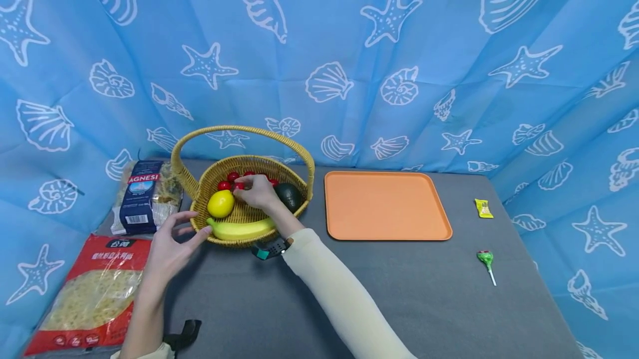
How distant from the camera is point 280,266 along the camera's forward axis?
51.1 centimetres

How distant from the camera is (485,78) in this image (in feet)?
1.53

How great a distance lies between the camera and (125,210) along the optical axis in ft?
1.70

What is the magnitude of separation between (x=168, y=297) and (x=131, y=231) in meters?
0.19

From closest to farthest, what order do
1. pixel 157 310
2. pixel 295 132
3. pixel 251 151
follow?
1. pixel 157 310
2. pixel 295 132
3. pixel 251 151

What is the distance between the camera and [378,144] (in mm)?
608

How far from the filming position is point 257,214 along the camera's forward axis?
22.20 inches

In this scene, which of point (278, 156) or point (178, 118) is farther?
point (278, 156)

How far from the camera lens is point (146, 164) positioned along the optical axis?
1.973ft

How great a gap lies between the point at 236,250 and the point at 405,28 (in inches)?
22.56

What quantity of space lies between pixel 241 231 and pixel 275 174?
0.605ft

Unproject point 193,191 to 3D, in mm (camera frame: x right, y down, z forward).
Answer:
(-260, 30, 505)

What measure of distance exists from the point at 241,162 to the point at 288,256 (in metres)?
0.33

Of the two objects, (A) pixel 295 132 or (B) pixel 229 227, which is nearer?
(B) pixel 229 227

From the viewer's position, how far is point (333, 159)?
0.66m

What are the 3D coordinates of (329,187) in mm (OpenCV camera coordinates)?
(37, 26, 633)

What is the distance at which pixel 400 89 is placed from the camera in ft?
1.59

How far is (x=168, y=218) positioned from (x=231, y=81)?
320 mm

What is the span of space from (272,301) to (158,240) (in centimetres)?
24.6

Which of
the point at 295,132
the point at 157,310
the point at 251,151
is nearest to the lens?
the point at 157,310

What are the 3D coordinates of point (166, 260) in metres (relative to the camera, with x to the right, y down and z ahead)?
(-0.244, 0.150, 0.388)

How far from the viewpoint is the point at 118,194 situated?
1.808ft

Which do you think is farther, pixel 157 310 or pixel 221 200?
pixel 221 200
